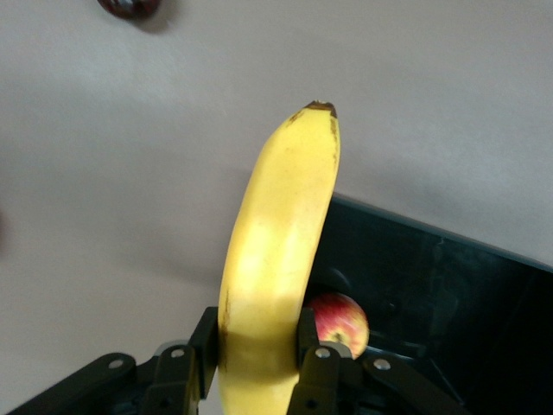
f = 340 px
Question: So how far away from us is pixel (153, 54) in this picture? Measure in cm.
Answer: It's about 34.7 centimeters away.

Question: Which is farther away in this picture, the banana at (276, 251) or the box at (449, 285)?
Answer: The box sits farther back.

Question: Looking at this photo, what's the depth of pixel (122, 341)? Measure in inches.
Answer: Its depth is about 16.9 inches.

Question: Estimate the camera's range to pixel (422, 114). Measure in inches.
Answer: 14.2 inches.

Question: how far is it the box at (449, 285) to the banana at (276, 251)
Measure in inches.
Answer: About 13.8 inches apart.

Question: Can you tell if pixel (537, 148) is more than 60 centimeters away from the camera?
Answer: no

